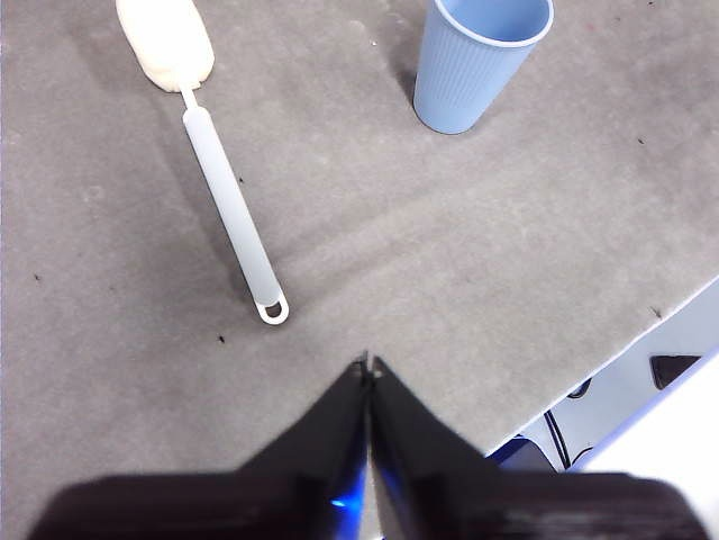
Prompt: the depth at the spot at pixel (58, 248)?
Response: 33.8 cm

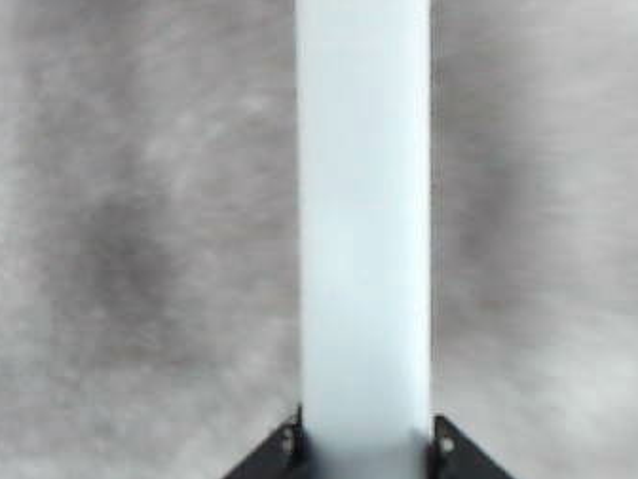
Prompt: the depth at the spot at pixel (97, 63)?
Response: 18.0 cm

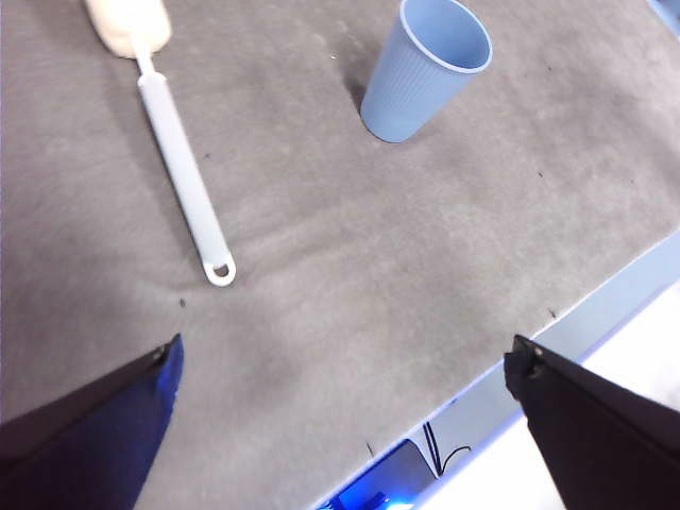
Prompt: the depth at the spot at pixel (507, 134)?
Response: 53.3 cm

